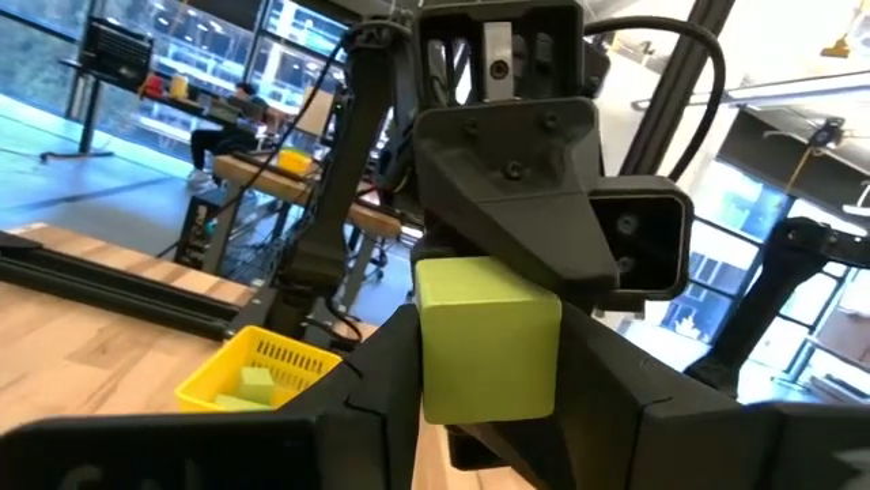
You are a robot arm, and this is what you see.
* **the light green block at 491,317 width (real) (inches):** 1
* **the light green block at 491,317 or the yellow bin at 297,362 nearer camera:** light green block
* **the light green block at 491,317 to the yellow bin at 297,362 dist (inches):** 18
